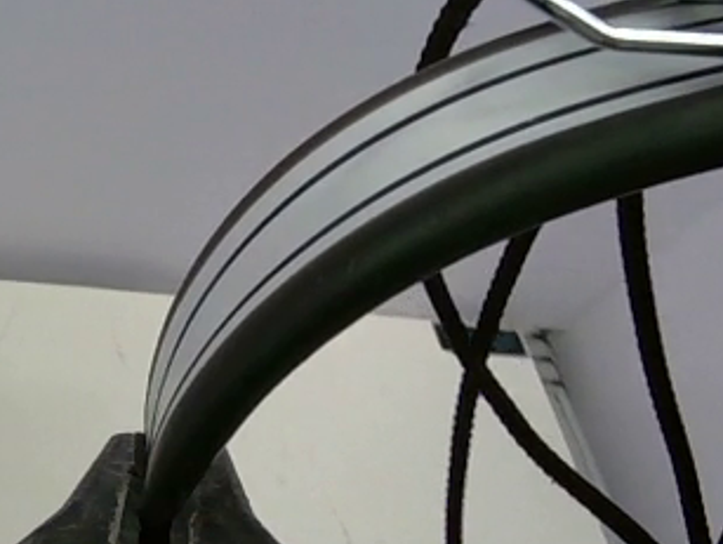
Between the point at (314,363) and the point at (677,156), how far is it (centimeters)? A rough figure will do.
75
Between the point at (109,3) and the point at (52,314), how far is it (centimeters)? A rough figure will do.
28
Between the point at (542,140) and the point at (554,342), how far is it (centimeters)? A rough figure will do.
99
